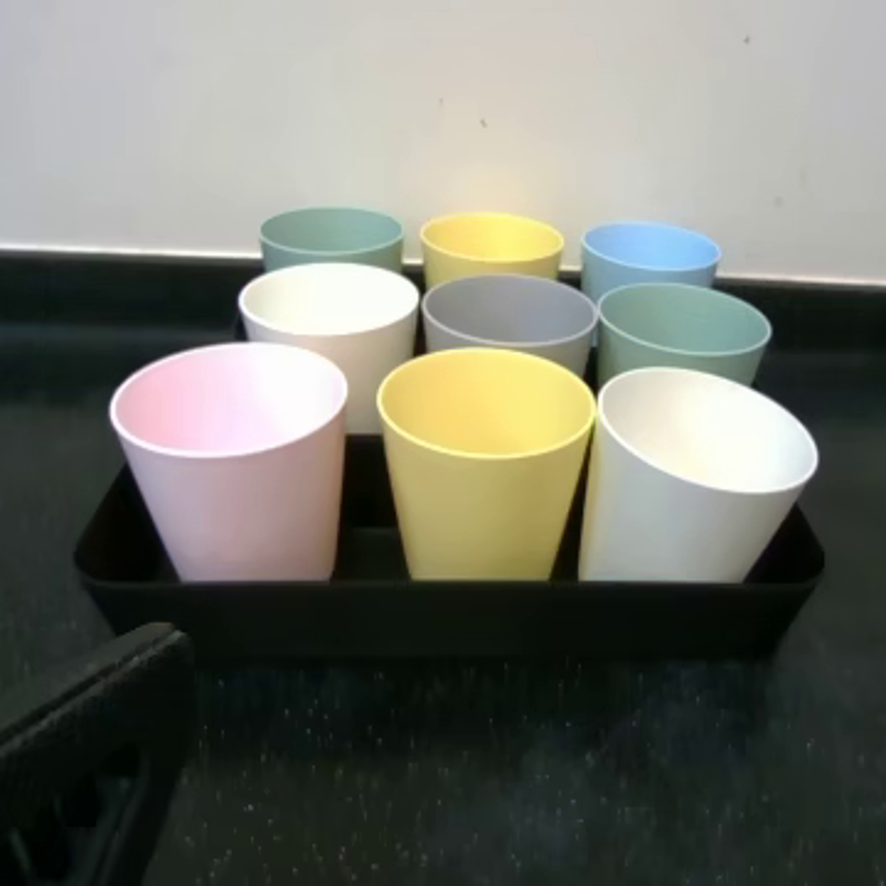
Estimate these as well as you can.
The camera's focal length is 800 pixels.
Query: Grasp planning: width of the yellow cup @ (486, 409)? Tell me briefly.
Result: Something like 2.5 in.
Query: How far away from the viewer does the yellow cup @ (486, 409) sit? Tell me briefly.
Result: Looks like 12.1 in.
Query: For a two-finger grasp, how wide is the pink cup @ (230, 414)? Tell me briefly.
Result: 2.5 in, roughly.
Query: Could you tell me the width of the slightly white cup @ (705, 451)? Answer in a sentence.
Result: I'd estimate 2.6 in.
Query: Please report the distance between the lens and the black tray. Tell me briefly.
Result: Somewhere near 10.5 in.
